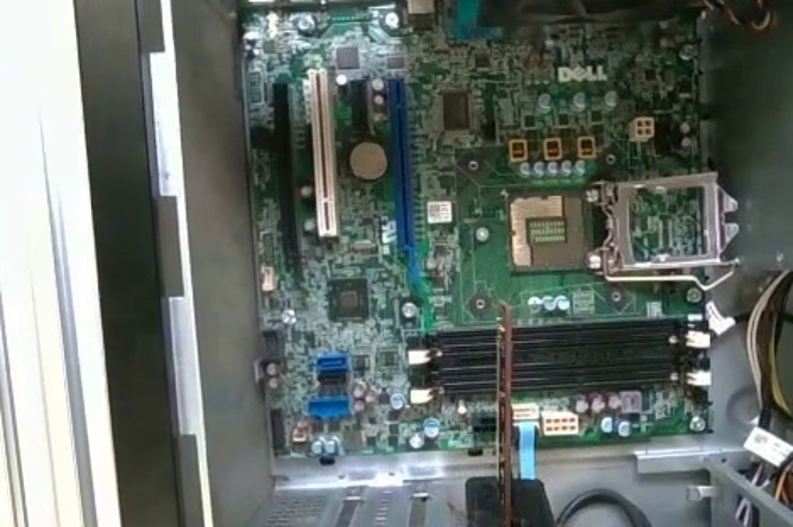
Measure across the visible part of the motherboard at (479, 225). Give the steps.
Actual size: about 22.7 cm
Edges: (470, 29), (490, 446)
Size in the image = sqrt((490 - 470)^2 + (446 - 29)^2) = 417 px
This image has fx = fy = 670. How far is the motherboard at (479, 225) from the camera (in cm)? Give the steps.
Depth = focal length * actual size / size in the image = 670 * 22.7 / 417 = 36.5 cm
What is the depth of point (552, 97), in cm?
36.1
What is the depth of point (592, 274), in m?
0.368
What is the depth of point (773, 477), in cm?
34.9
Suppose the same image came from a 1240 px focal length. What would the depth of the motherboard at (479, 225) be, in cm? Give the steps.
Depth = focal length * actual size / size in the image = 1240 * 22.7 / 417 = 67.5 cm
